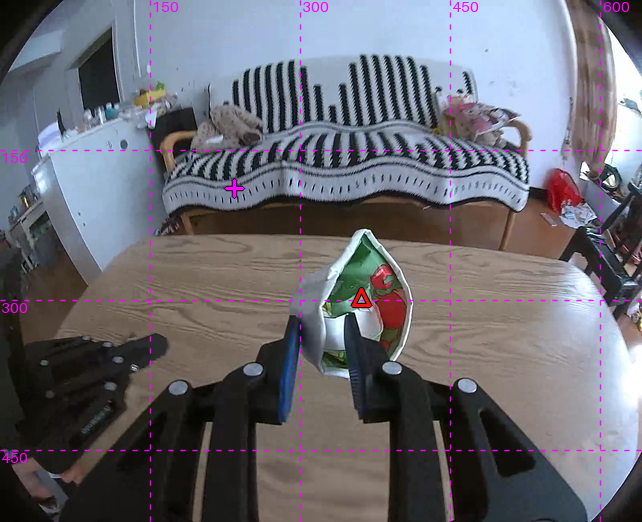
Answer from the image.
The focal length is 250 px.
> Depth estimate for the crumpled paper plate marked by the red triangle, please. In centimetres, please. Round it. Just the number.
14
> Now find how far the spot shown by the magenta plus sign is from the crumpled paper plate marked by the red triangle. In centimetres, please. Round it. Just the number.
91
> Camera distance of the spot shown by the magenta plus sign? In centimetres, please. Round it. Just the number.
91
